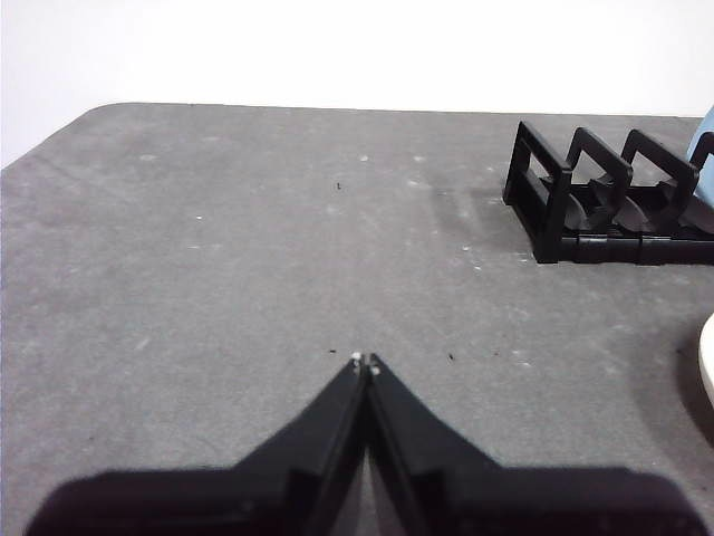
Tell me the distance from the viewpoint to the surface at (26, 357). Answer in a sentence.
The range from the camera to the surface at (26, 357) is 29.4 cm.
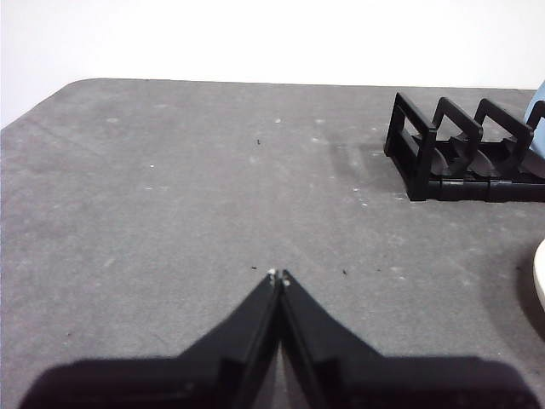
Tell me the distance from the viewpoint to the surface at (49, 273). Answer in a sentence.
The range from the camera to the surface at (49, 273) is 29.6 cm.
